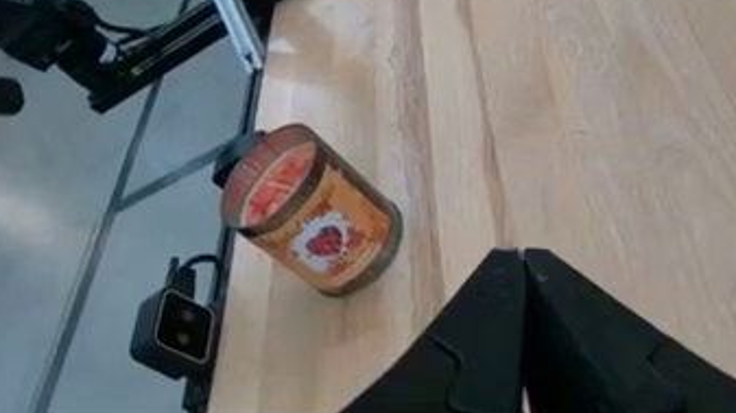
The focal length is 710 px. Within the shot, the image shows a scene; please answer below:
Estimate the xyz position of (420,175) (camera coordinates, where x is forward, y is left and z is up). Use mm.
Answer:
(489, -38, 22)

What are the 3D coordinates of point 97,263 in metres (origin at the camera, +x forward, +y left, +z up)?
(2.615, 0.941, -0.193)

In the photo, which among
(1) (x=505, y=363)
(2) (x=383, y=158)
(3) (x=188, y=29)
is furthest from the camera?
(3) (x=188, y=29)

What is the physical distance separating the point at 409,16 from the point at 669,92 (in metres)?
0.281

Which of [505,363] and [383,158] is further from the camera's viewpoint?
[383,158]

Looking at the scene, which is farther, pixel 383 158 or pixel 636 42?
pixel 383 158

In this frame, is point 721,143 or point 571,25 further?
point 571,25

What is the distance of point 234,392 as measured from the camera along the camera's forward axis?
485 mm

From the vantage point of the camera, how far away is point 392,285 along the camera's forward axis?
0.449 m

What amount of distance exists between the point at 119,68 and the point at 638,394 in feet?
2.989

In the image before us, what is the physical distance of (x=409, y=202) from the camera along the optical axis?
0.481 m

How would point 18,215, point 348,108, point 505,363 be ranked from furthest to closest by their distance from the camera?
point 18,215 → point 348,108 → point 505,363

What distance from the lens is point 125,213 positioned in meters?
2.698

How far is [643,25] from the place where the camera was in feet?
1.425

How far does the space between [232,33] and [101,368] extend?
1.737 m

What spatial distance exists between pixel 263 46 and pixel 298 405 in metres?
0.432

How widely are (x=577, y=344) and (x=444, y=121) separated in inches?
17.41

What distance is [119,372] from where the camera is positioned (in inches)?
84.59

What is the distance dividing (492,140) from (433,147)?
4.9 cm

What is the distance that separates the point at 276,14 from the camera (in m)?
0.786

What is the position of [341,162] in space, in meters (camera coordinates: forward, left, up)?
(0.438, 0.015, 0.027)

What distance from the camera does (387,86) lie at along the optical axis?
0.573 meters

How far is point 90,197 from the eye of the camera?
2952mm
